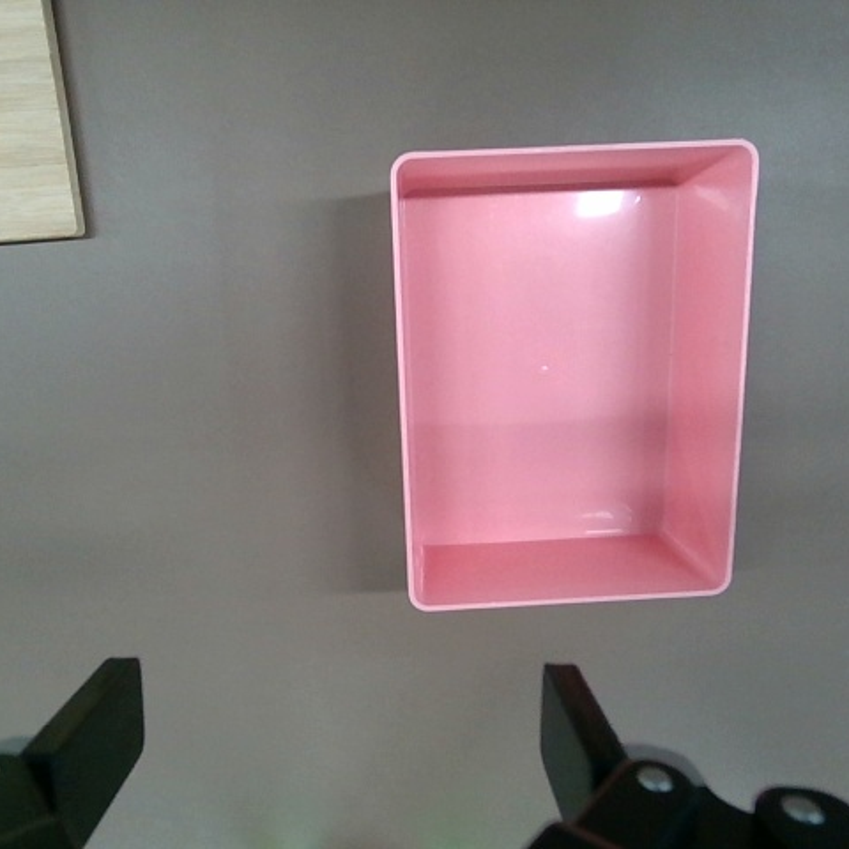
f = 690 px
Q: To point the jaws dead-on at the bin at column 706, row 354, how much should they move horizontally and vertically in the gripper's own frame in metres? Positive means right and up. Answer "None" if you can't see it.
A: (0.251, 0.073)
